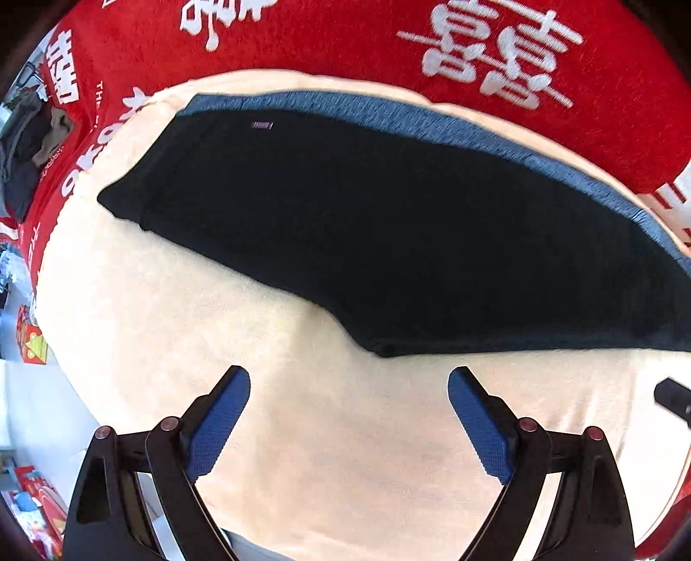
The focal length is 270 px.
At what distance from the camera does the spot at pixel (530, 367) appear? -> about 14 centimeters
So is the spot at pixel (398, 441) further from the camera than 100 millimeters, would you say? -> yes
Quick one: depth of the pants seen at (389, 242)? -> about 16 centimeters
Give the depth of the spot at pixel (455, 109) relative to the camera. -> about 23 centimeters
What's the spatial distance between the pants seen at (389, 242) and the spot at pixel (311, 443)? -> about 13 centimeters
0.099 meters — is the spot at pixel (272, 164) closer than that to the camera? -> no
